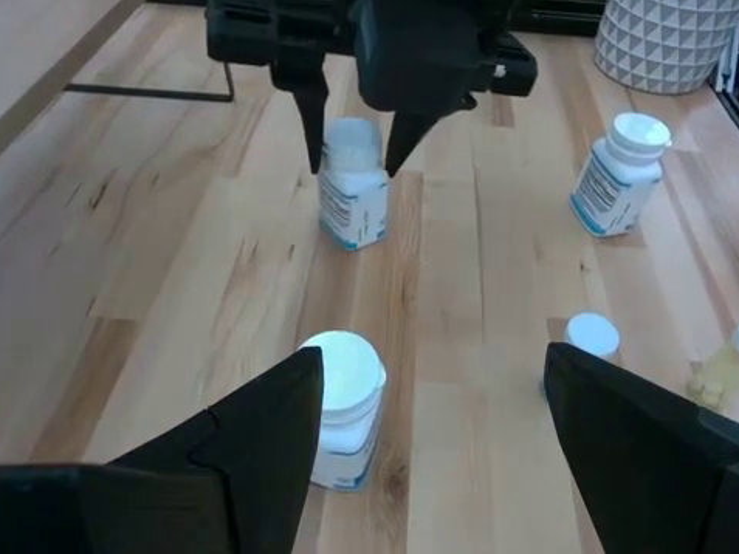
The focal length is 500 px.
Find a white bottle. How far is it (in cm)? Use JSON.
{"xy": [622, 172], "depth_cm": 35.5}
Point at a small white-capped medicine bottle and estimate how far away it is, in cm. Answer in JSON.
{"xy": [349, 359], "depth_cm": 21.7}
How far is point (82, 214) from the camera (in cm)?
38.3
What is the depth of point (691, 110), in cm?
52.8
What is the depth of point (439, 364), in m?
0.314
